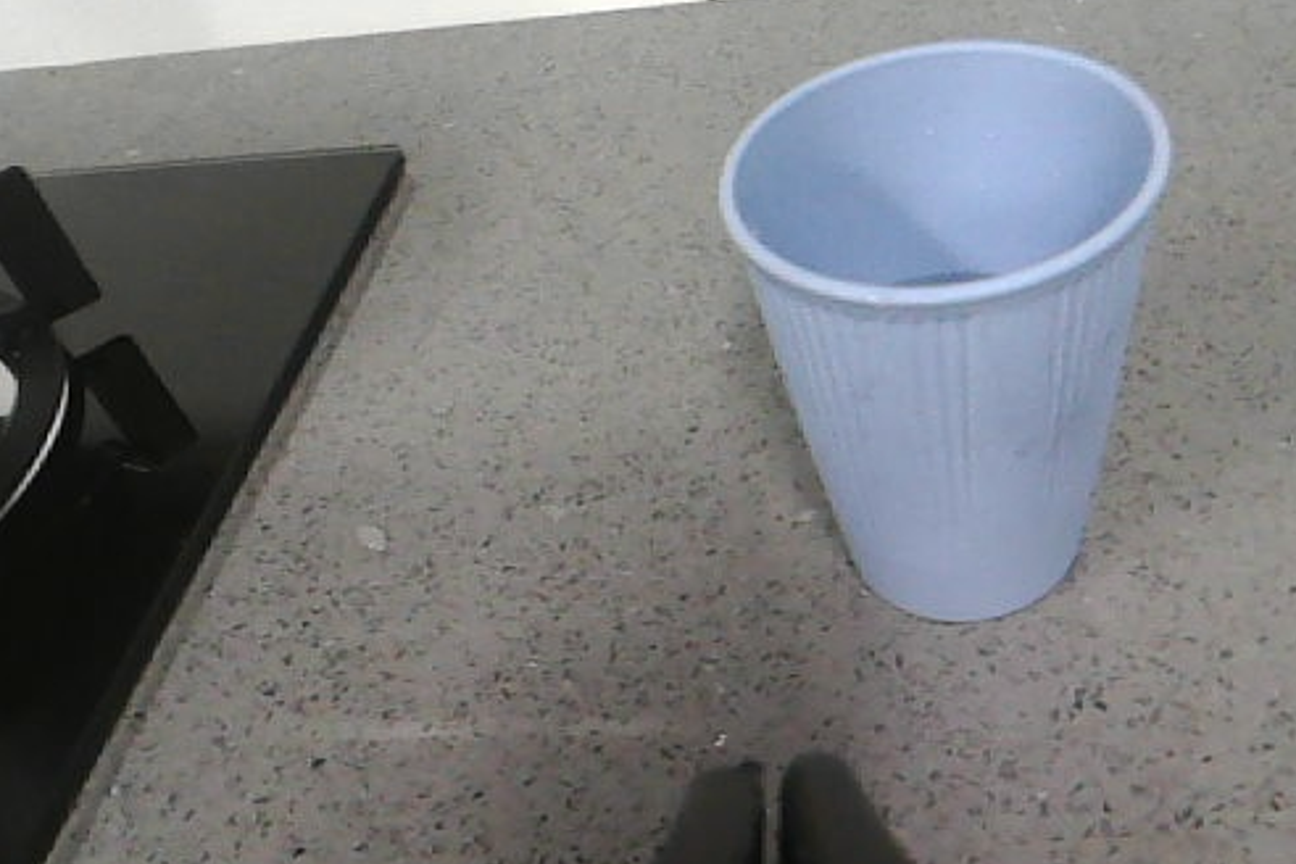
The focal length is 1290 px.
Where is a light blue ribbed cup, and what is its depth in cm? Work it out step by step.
Position in the image: (936, 206)
Edges: (856, 565), (974, 44)
Span in pixels = √((974 − 856)² + (565 − 44)²) = 534 px
Actual span ≈ 11.4 cm
Distance from the camera = focal length × actual span / span in pixels = 1290 × 11.4 / 534 = 27.5 cm
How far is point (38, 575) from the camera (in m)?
0.349
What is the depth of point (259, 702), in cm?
31.6
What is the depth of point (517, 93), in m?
0.501
